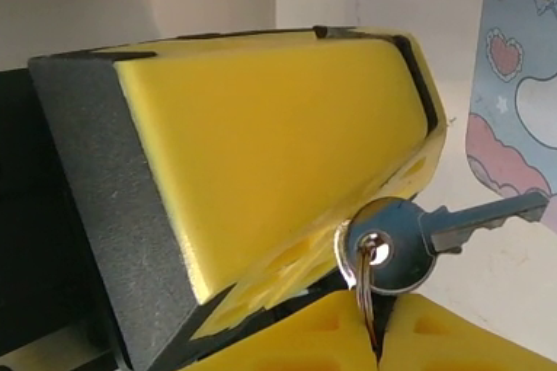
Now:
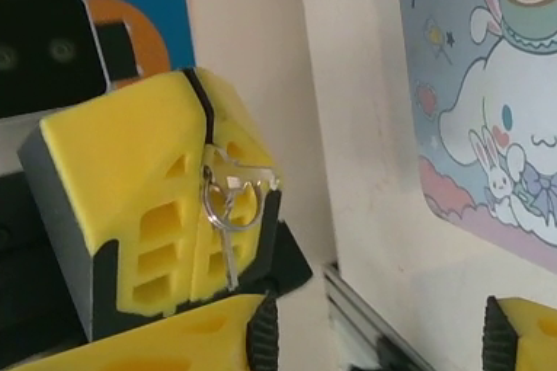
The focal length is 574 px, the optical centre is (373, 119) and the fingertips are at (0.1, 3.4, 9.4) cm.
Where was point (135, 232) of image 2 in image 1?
[259, 274]
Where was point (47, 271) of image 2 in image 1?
[49, 230]
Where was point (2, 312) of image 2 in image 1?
out of view
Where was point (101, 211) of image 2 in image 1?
[227, 244]
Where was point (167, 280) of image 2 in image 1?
[253, 299]
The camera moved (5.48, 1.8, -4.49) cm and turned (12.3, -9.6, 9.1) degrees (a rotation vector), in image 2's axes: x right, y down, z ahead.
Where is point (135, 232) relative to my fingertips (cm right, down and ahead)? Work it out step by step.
Same point in image 1: (259, 274)
Lens distortion: small
Without the rotation = (259, 274) rotated by (-12.3, 9.6, -9.1) degrees = (389, 423)
Shift in x = 389 − 135 = 254 px
Pixels from centre = 389 − 373 = 16 px
Depth = (focal length × move right − pixels from centre × move ahead) / shift = (574 × 5.48 − 16 × (-4.49)) / 254 = (3145.52 − (-71.84)) / 254 = 3217.36 / 254 = 12.7 cm
Right of the camera = (x − centre x) × depth / focal length = (135 − 373) × 12.7 / 574 = -5.3 cm
Down from the camera = (y − centre y) × depth / focal length = (232 − 119) × 12.7 / 574 = 2.5 cm
Offset = (right, down, depth) − fingertips = (-5.3, 2.5, 12.7) − (0.1, 3.4, 9.4) = (-5.4, -0.9, 3.3) cm
Between the fingers? no
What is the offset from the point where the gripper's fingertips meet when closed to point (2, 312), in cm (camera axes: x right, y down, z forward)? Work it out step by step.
Same point in image 1: out of view, so can't triangulate
Depth ≈ 15.2 cm
Right of the camera ≈ -10.0 cm
Down from the camera ≈ 5.2 cm
Offset = (right, down, depth) − fingertips = (-10.0, 5.2, 15.2) − (0.1, 3.4, 9.4) = (-10.1, 1.8, 5.8) cm
Between the fingers? no
